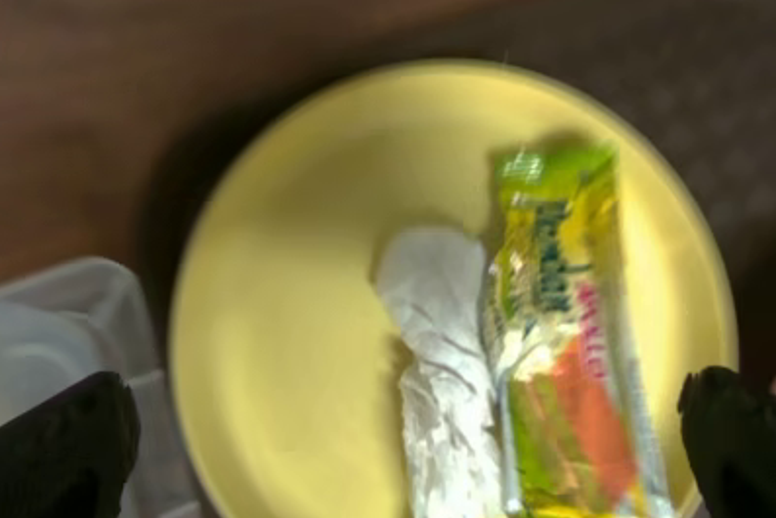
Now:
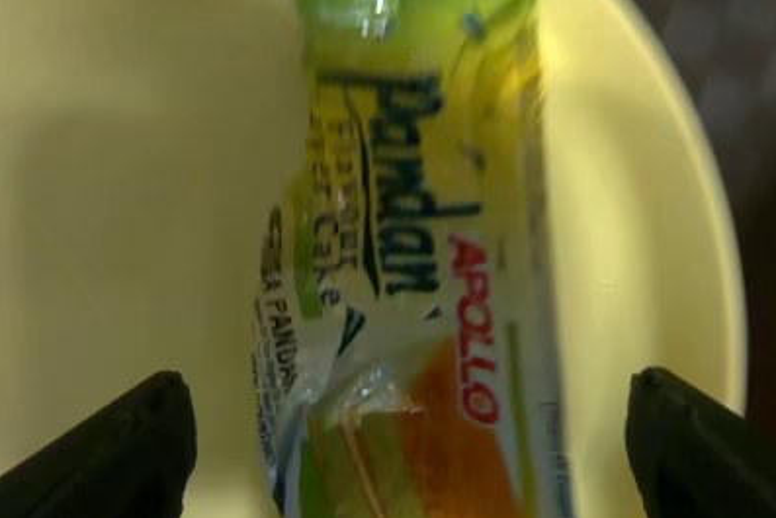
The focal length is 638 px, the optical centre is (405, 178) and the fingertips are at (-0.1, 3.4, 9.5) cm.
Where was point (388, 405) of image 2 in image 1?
[546, 369]
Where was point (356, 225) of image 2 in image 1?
[528, 275]
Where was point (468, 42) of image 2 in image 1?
[582, 184]
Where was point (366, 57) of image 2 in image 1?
[529, 193]
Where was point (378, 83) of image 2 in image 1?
[535, 205]
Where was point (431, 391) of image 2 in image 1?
[568, 362]
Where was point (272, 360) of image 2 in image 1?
[493, 340]
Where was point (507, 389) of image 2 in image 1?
[610, 360]
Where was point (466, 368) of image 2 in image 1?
[588, 349]
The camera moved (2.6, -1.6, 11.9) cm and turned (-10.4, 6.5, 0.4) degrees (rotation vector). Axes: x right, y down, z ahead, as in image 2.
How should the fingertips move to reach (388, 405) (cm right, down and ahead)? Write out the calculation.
Match in image 1: (546, 369)
Lens distortion: small
Without the rotation = (546, 369) rotated by (10.4, -6.5, -0.4) degrees = (469, 245)
Disparity in y = 245 − 405 = -160 px
Pixels from centre = 245 − 178 = 67 px
Depth = (focal length × move down − pixels from centre × move ahead) ÷ disparity = (638 × (-1.6) − 67 × 11.9) ÷ (-160) = (-1020.8 − 797.3) ÷ (-160) = -1818.1 ÷ (-160) = 11.4 cm
Right of the camera = (x − centre x) × depth ÷ focal length = (388 − 405) × 11.4 ÷ 638 = -0.3 cm
Down from the camera = (y − centre y) × depth ÷ focal length = (405 − 178) × 11.4 ÷ 638 = 4.1 cm
Offset = (right, down, depth) − fingertips = (-0.3, 4.1, 11.4) − (-0.1, 3.4, 9.5) = (-0.2, 0.7, 1.9) cm
Is that point where the fingertips would close? maybe
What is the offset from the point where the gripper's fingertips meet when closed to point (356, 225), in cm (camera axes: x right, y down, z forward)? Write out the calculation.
Match in image 1: (528, 275)
Lens distortion: small
Without the rotation = (528, 275) rotated by (10.4, -6.5, -0.4) degrees = (453, 157)
Disparity in x = 453 − 356 = 97 px
Pixels from centre = 453 − 405 = 48 px
Depth = (focal length × move right − pixels from centre × move ahead) ÷ disparity = (638 × 2.6 − 48 × 11.9) ÷ 97 = (1658.8 − 571.2) ÷ 97 = 1087.6 ÷ 97 = 11.2 cm
Right of the camera = (x − centre x) × depth ÷ focal length = (356 − 405) × 11.2 ÷ 638 = -0.9 cm
Down from the camera = (y − centre y) × depth ÷ focal length = (225 − 178) × 11.2 ÷ 638 = 0.8 cm
Offset = (right, down, depth) − fingertips = (-0.9, 0.8, 11.2) − (-0.1, 3.4, 9.5) = (-0.8, -2.6, 1.7) cm
Is that point where the fingertips would close? no
